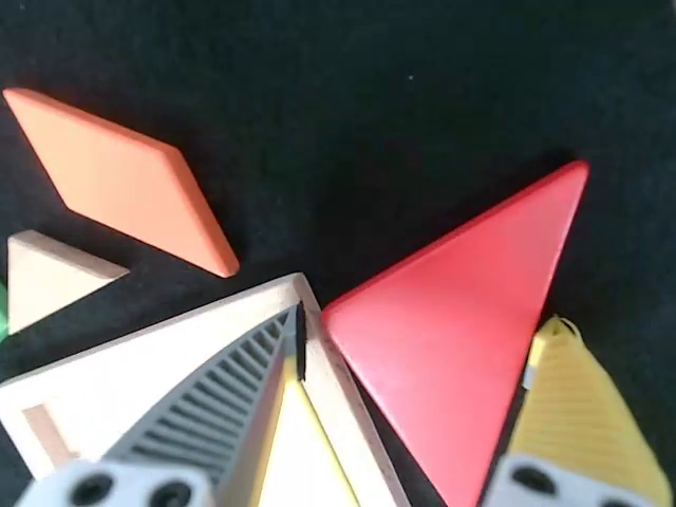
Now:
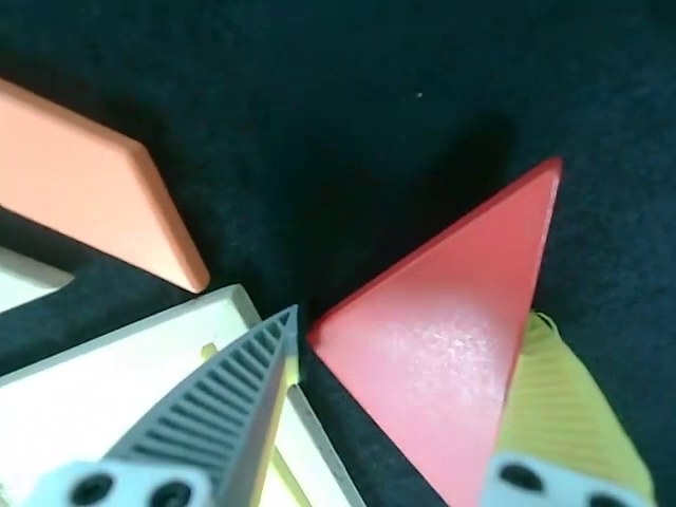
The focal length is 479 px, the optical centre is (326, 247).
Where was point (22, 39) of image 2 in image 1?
[82, 68]
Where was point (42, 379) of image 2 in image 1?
[105, 362]
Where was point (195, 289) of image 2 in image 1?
[225, 275]
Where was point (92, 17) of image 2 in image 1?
[135, 45]
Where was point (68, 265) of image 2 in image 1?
[123, 259]
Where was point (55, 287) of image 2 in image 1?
[112, 279]
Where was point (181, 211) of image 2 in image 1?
[213, 207]
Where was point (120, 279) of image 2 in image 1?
[167, 271]
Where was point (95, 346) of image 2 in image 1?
[147, 331]
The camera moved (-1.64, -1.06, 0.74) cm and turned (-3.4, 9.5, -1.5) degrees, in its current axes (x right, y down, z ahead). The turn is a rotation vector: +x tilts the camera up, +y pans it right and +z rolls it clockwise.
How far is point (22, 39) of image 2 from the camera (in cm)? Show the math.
Same point in image 1: (82, 68)
Lens distortion: small
With the camera's turn undone = (82, 68) rotated by (3.4, -9.5, 1.5) degrees = (-31, 5)
Shift in x = -31 - 22 = -53 px
Pixels from centre = -31 - 326 = -357 px
Depth = (focal length * move right - pixels from centre * move ahead) / shift = (479 * (-1.64) - (-357) * 0.74) / (-53) = (-785.56 - (-264.18)) / (-53) = -521.38 / (-53) = 9.8 cm
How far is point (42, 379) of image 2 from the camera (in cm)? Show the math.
Same point in image 1: (105, 362)
Lens distortion: small
With the camera's turn undone = (105, 362) rotated by (3.4, -9.5, 1.5) degrees = (0, 335)
Shift in y = 335 - 379 = -44 px
Pixels from centre = 335 - 247 = 88 px
Depth = (focal length * move down - pixels from centre * move ahead) / shift = (479 * (-1.06) - 88 * 0.74) / (-44) = (-507.74 - 65.12) / (-44) = -572.86 / (-44) = 13.0 cm
